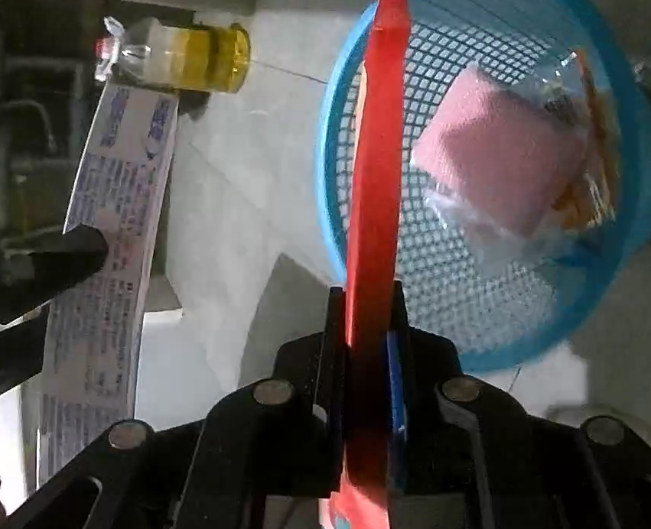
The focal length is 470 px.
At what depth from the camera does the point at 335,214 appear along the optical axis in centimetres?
36.5

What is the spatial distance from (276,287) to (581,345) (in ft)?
2.08

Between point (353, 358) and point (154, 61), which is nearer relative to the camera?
point (353, 358)

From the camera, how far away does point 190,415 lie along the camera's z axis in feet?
4.23

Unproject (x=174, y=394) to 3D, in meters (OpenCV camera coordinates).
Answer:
(-0.458, 0.406, 1.347)

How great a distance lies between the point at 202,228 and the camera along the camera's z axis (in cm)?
132.1

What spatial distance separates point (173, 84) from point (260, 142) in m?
0.28

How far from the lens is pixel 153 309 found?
62.49 inches

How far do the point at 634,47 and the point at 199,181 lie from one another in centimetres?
119.0

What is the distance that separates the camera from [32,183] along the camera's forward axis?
58.86 inches

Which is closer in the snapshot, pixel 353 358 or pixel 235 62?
pixel 353 358

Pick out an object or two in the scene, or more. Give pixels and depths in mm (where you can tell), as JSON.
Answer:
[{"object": "clear wrapper", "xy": [583, 109]}, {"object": "red packet", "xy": [378, 157], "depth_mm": 118}, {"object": "pink block", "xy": [499, 157]}, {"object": "box", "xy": [112, 233]}, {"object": "basket", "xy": [641, 140]}]

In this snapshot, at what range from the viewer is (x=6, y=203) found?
1.20 metres

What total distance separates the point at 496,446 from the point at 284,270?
824 mm

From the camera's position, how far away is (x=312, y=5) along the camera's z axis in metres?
0.73

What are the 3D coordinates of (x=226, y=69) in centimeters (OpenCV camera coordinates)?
(-23.5, -44.0, 99.8)

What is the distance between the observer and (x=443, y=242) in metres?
0.37

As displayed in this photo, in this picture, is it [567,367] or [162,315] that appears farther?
[162,315]
